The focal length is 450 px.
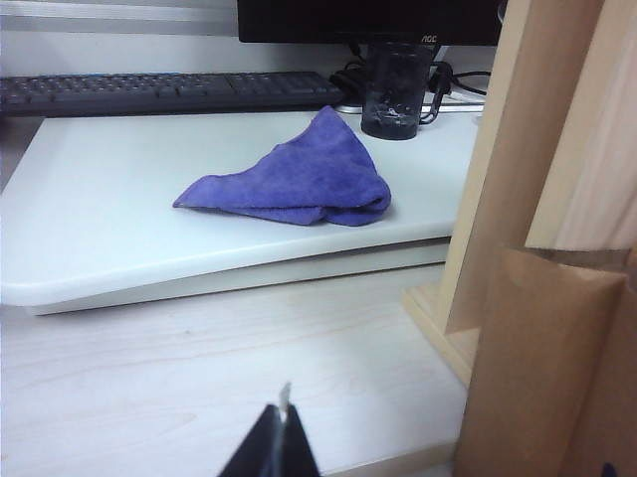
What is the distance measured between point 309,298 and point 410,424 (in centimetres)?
13.1

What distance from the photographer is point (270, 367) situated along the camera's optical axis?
1.004 ft

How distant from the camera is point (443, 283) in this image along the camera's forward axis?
12.39 inches

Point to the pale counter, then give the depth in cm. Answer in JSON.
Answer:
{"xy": [199, 358], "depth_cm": 30.8}

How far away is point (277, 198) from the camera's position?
349mm

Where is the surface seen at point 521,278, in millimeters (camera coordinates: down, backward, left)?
(15, -179, -76)

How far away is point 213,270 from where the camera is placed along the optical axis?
12.82 inches

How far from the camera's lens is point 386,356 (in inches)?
12.73

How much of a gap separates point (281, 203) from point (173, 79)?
0.367 meters

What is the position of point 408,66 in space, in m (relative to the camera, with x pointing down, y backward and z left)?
(-0.191, -0.497, -0.090)

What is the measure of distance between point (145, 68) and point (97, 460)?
581mm

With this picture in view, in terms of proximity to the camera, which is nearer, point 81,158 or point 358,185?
point 358,185

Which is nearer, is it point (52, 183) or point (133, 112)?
point (52, 183)

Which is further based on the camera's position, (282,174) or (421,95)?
(421,95)

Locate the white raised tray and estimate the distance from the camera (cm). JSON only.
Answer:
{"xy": [90, 209], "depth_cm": 35.8}

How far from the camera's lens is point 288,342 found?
0.326 m

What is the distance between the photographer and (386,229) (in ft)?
1.209

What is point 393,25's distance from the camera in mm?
624

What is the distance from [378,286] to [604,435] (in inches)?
9.30
